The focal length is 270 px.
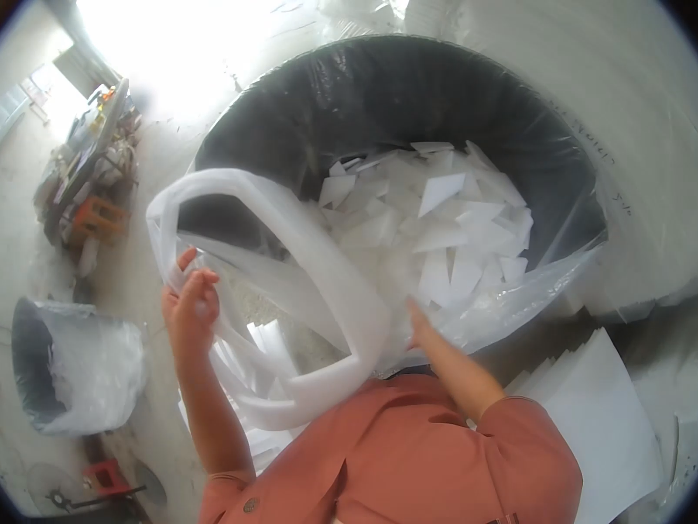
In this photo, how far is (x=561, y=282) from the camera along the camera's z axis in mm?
499

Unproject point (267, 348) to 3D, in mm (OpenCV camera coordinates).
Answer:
(-367, 392, 1134)

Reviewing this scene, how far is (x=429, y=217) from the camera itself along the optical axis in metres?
0.849

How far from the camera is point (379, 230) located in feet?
3.123

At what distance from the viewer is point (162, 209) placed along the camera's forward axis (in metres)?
0.356

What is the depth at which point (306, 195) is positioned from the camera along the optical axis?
3.604ft

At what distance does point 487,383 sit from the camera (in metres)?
0.394

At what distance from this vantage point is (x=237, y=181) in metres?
0.483

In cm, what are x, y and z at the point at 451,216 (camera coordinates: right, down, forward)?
(33.1, -14.8, 81.8)

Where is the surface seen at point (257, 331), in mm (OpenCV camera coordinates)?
(-442, 337, 1223)

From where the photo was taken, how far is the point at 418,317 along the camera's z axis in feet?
1.936

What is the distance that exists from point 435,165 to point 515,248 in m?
0.417

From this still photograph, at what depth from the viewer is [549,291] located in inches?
20.34

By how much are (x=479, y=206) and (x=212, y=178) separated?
2.516 ft

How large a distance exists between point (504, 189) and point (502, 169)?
0.082 m
